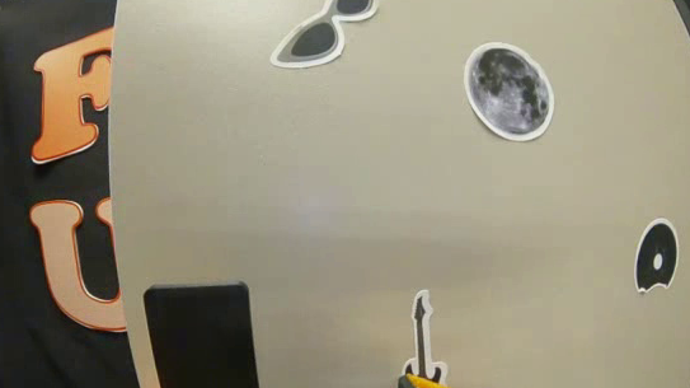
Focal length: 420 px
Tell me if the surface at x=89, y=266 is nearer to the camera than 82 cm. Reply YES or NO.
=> YES
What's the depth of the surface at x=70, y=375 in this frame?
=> 62.6 cm
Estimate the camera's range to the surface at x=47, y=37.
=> 69.0 cm
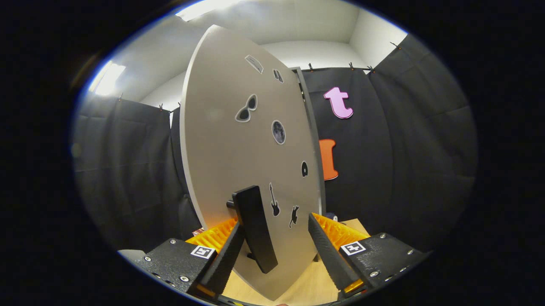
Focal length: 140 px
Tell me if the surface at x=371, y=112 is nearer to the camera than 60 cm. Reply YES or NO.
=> NO
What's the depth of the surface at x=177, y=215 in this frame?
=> 82.8 cm
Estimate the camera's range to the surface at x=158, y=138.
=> 90.1 cm
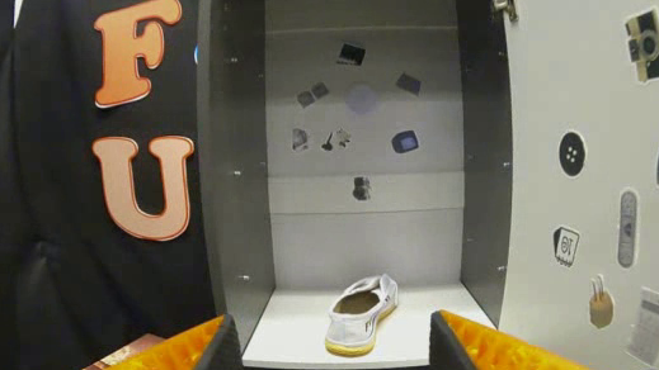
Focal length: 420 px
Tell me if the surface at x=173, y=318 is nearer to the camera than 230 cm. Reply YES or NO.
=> YES
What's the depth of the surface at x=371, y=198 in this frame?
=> 70.5 cm
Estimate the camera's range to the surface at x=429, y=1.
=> 66.2 cm
